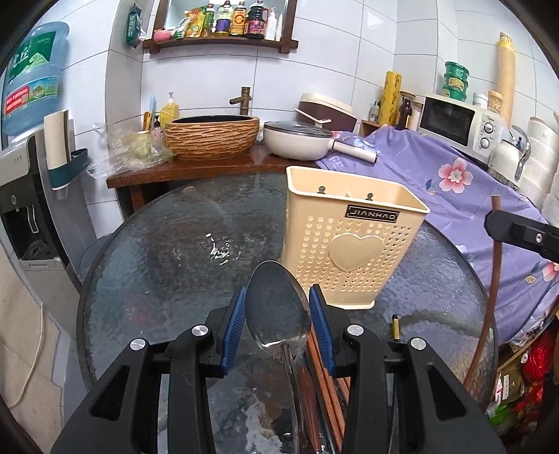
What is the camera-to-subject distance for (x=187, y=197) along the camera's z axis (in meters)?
0.477

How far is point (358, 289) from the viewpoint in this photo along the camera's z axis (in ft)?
0.788

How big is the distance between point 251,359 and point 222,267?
0.482 feet

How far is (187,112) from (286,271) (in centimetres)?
110.0

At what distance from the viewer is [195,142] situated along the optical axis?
632mm

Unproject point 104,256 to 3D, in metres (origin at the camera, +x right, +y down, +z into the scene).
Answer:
(-0.303, 0.038, 0.280)

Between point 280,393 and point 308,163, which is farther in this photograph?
point 308,163

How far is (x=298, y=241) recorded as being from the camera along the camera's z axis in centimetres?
19.3

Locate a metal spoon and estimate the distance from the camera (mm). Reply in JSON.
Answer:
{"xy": [278, 307], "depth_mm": 107}

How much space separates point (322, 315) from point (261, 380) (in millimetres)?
145

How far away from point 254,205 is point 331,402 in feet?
1.315

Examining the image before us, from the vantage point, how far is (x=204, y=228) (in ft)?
1.244

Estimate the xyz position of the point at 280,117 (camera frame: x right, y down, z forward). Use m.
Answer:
(0.007, -0.633, 1.039)

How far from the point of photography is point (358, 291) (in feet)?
0.794

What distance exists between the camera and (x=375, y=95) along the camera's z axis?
106.5 cm

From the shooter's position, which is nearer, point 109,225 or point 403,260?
point 403,260

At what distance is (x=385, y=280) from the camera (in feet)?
0.766

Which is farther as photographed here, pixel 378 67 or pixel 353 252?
pixel 378 67
